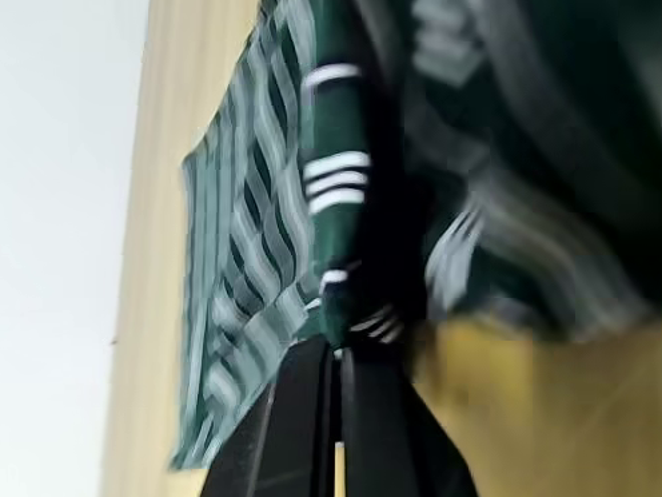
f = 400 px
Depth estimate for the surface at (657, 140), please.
~0.092 metres
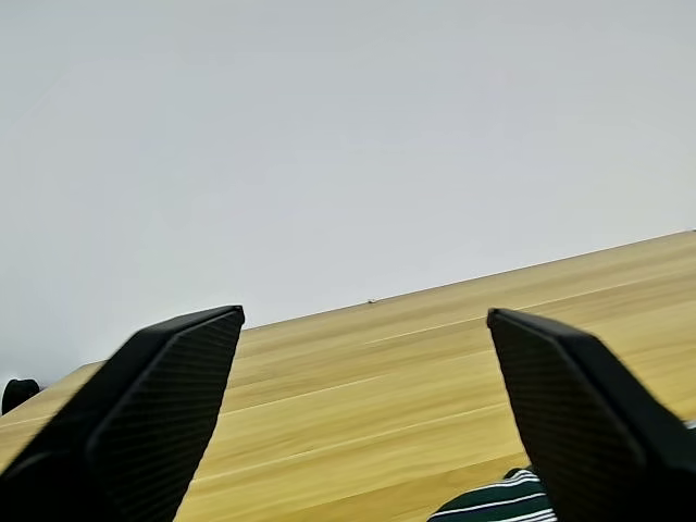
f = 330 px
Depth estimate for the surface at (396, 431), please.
~0.353 metres
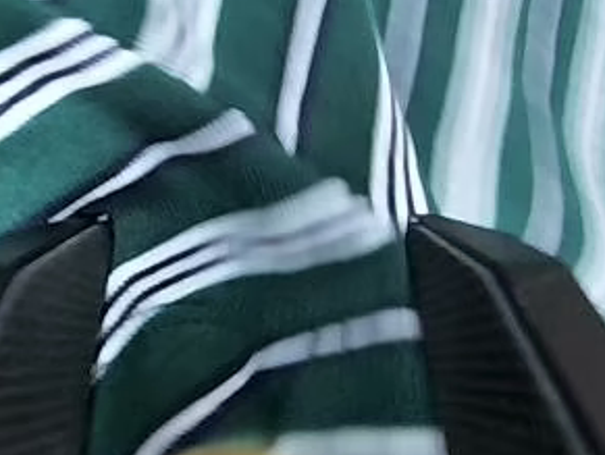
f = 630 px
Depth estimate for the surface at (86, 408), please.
~0.092 metres
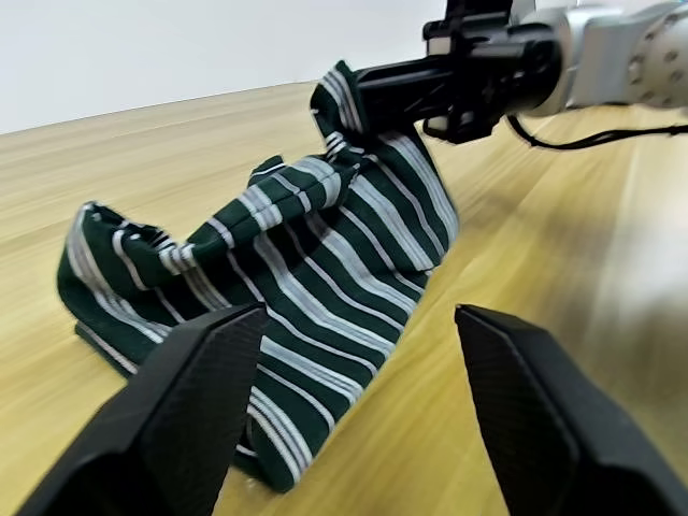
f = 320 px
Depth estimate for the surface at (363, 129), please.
~0.197 metres
